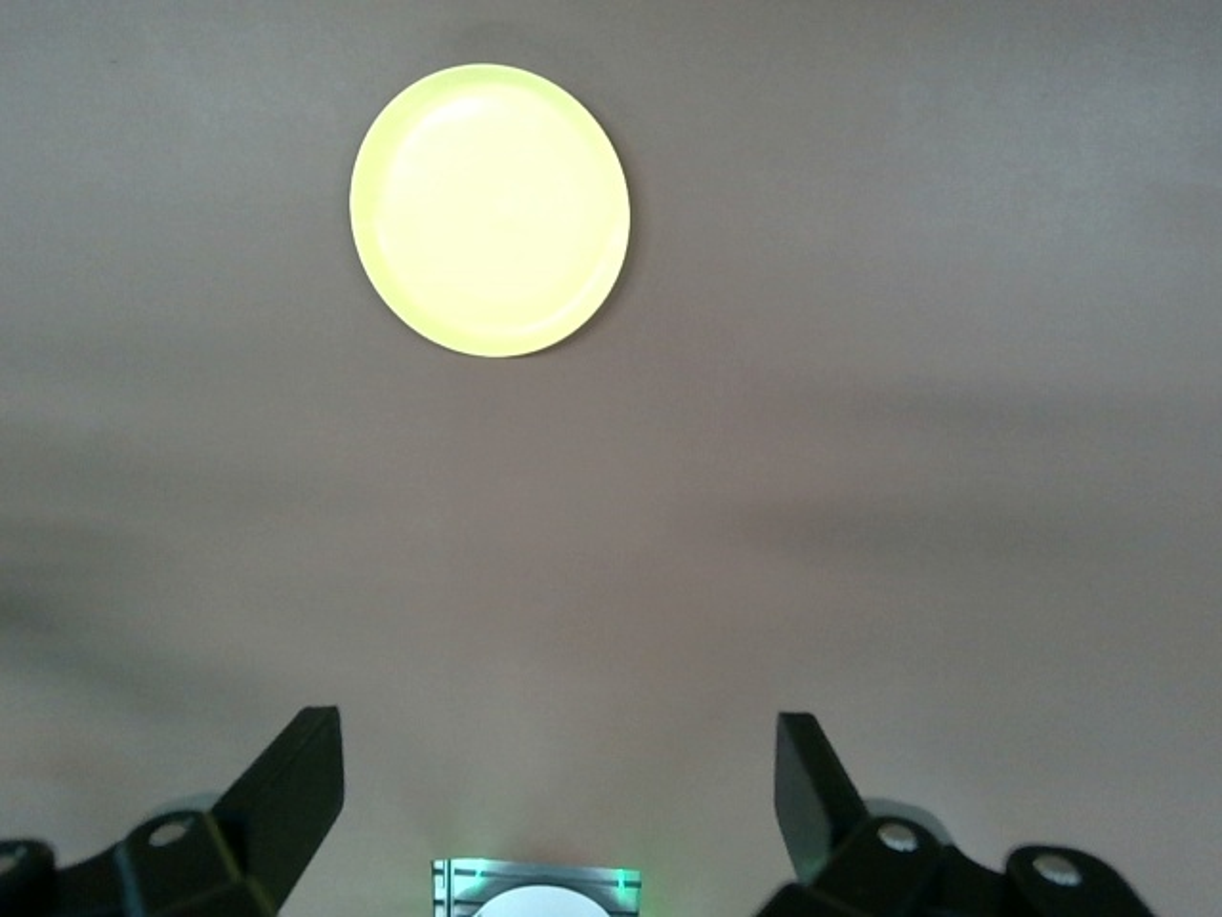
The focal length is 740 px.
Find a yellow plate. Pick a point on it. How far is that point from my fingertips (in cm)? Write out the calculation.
Where the fingertips would meet: pixel (567, 730), depth ≈ 16.4 cm
Yellow plate: pixel (489, 190), depth ≈ 49.6 cm
Ahead = object depth − fingertip depth = 49.6 − 16.4 = 33.2 cm
Right of the fingertips ≈ -7.4 cm
Down from the fingertips ≈ -24.2 cm
Straight-line distance = √(ahead² + right² + down²) = √(33.2² + (-7.4)² + (-24.2)²) = 41.7 cm
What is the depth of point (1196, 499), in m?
0.562
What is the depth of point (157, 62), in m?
0.480
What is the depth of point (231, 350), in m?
0.539
